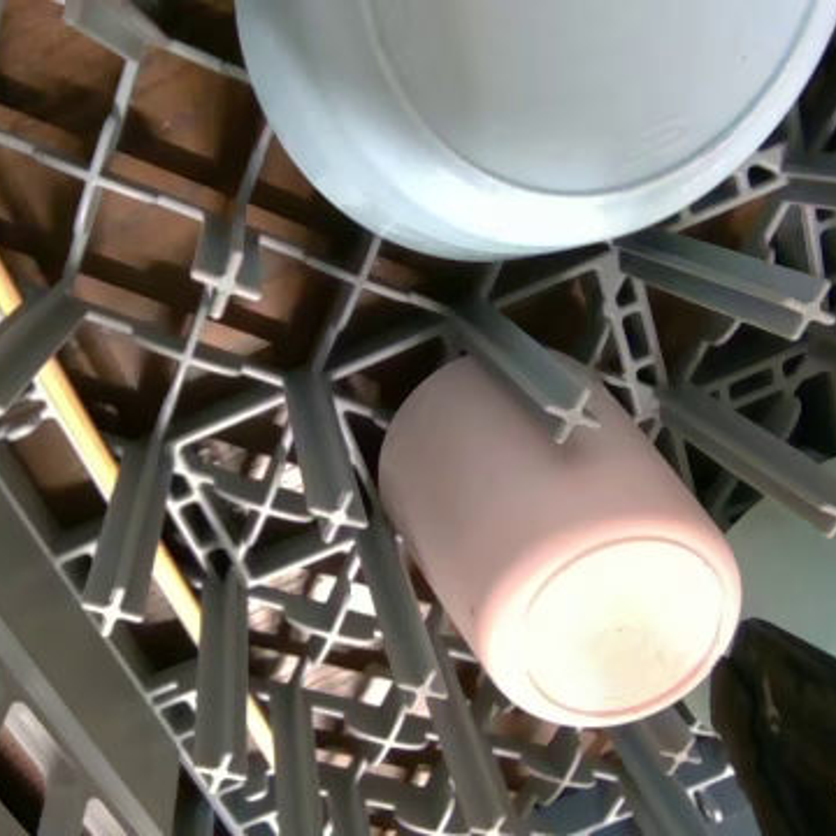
**Question:** Turn the picture a full 360 degrees. Is the pink cup @ column 567, row 546 now to the right or left of the wooden stick @ column 94, row 451?
A) left
B) right
**Answer:** B)

**Question:** If the wrist camera rolled 180 degrees about its lens axis, on which side of the wooden stick @ column 94, row 451 would the pink cup @ column 567, row 546 appear, right or left?
A) right
B) left
**Answer:** B)

**Question:** If the camera's far clipping plane were pulled steadily inward, which of the pink cup @ column 567, row 546 or the wooden stick @ column 94, row 451 would get clipped first?
A) the pink cup
B) the wooden stick
**Answer:** B)

